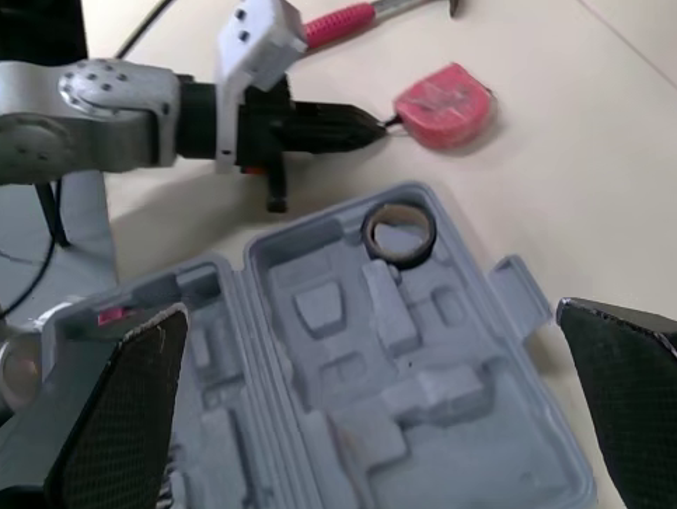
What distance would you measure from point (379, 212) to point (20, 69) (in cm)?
22.3

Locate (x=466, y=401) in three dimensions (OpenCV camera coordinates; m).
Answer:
(0.062, 0.072, 0.268)

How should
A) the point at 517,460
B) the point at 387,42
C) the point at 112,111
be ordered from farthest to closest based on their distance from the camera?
1. the point at 387,42
2. the point at 112,111
3. the point at 517,460

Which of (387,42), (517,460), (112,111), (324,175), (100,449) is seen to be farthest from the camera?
(387,42)

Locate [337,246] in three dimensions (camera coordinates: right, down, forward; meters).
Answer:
(-0.001, -0.005, 0.338)

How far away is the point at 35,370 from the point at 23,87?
0.644 feet

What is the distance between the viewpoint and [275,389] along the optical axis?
280mm

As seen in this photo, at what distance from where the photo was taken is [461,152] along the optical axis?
370 mm

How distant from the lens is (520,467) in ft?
0.825

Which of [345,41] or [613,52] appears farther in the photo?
[345,41]

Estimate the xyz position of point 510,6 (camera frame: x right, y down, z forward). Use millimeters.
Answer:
(138, -199, 448)

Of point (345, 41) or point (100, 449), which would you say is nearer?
point (100, 449)

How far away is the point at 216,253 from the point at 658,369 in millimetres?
281

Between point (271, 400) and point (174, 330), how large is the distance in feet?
0.620

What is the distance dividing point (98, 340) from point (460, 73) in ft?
1.186

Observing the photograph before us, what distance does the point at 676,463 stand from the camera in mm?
71

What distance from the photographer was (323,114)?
1.169ft

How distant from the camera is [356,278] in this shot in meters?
0.323

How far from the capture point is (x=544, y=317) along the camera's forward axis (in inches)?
10.45

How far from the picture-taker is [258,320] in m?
0.306

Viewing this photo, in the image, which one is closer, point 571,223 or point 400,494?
point 400,494

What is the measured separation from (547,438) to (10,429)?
0.243m

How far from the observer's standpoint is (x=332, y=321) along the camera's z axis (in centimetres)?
30.7
